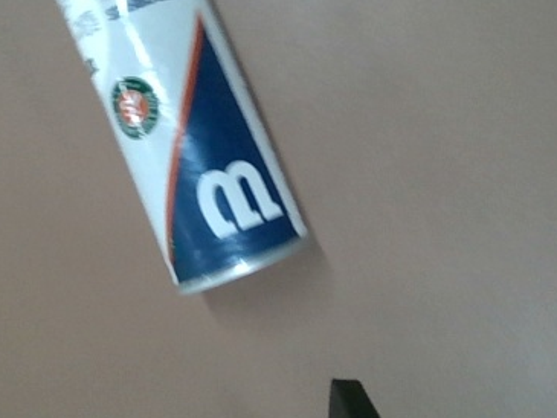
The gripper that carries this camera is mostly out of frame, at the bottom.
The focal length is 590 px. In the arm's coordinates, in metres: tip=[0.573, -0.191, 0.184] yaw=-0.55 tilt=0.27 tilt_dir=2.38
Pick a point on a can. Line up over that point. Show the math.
Can: pixel (148, 37)
Spot straight below the gripper: (260, 284)
Gap right in the image: about -0.041 m
Gap up in the image: about 0.131 m
Image right, in the arm's axes = (cos(yaw), sin(yaw)) = (cos(-0.55), sin(-0.55)) = (0.853, -0.523)
Image up, in the arm's axes = (-sin(yaw), cos(yaw)) = (0.523, 0.853)
Move = gap right * image right + gap up * image up = -0.041 * (0.853, -0.523) + 0.131 * (0.523, 0.853) = (0.034, 0.133) m
Target = tip + move = (0.573, -0.191) + (0.034, 0.133) = (0.607, -0.058) m
Length of the move = sqrt(0.034^2 + 0.133^2) = 0.137 m
Already lined up (within 0.02 m)? 0.137 >= 0.02, so no
